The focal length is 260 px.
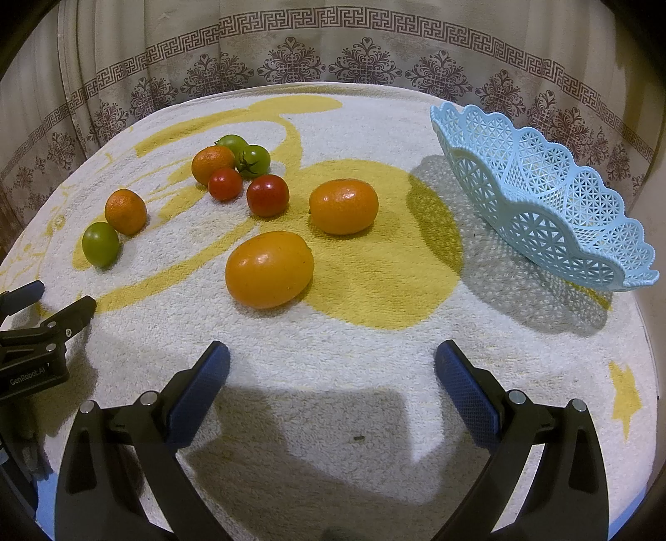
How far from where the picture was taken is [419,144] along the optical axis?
0.230m

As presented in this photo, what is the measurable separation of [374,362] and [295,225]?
0.323ft

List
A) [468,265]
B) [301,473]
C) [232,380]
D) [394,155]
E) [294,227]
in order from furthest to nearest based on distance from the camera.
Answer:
[394,155]
[294,227]
[468,265]
[232,380]
[301,473]

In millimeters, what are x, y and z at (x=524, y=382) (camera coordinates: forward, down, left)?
(90, 54, -95)

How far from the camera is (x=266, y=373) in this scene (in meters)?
0.107

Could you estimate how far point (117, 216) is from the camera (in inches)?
5.49

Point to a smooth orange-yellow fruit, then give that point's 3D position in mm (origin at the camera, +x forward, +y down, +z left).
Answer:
(269, 269), at (109, -1, 26)

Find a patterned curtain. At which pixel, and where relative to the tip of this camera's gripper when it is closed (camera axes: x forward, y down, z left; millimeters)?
(333, 54), offset (240, -468, -6)

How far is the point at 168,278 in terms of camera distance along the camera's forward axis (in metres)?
0.137

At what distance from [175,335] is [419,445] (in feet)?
0.424

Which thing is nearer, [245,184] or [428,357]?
[428,357]

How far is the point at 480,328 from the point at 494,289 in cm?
3.0

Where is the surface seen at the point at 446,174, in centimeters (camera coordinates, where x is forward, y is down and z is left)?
(19.8, -8.7, -10.2)

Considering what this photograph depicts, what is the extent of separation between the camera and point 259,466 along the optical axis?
0.081 m

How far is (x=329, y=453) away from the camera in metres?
0.085

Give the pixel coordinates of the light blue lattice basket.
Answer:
(541, 208)

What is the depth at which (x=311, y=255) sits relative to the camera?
0.398ft

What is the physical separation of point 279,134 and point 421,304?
236mm

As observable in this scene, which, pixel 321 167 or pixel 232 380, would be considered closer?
pixel 232 380

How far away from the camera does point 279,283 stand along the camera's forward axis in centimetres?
11.0
